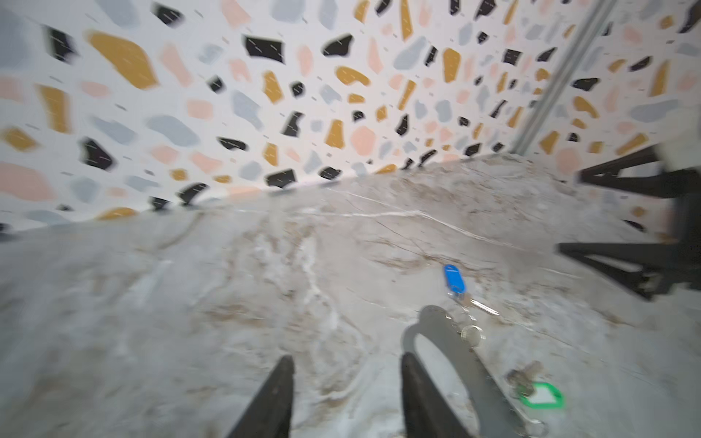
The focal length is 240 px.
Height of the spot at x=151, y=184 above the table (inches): 1
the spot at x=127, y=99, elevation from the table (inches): 6
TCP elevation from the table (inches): 7
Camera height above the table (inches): 11
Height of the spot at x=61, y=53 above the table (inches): 7
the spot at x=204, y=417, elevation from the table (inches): 0
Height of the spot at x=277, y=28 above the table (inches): 9
